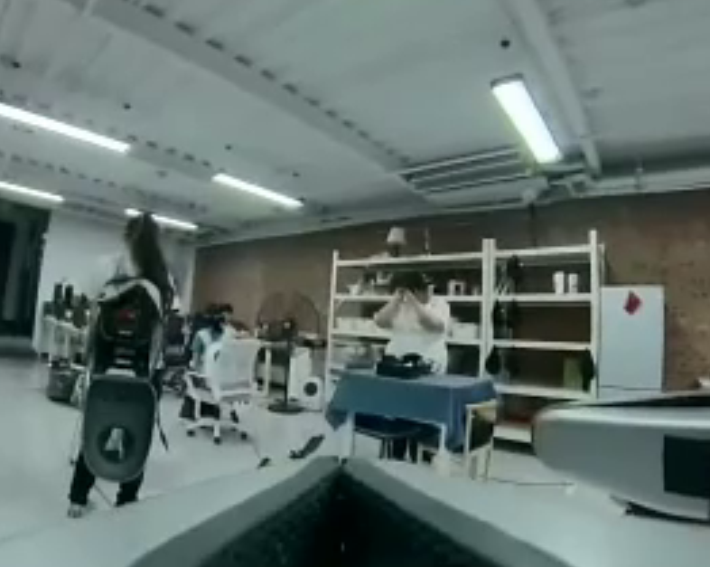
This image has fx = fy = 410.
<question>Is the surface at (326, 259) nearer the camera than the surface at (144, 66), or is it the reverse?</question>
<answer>the surface at (144, 66)</answer>
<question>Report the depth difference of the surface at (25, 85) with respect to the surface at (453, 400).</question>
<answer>around 51 centimetres</answer>
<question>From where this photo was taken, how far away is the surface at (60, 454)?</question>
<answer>around 239 centimetres</answer>
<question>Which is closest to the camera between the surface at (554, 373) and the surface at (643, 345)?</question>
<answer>the surface at (643, 345)</answer>
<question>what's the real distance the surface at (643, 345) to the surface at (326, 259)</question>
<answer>around 368 centimetres</answer>
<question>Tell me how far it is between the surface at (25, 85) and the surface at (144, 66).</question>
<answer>around 132 centimetres</answer>
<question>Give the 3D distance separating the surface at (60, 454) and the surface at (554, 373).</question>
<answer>around 412 centimetres</answer>
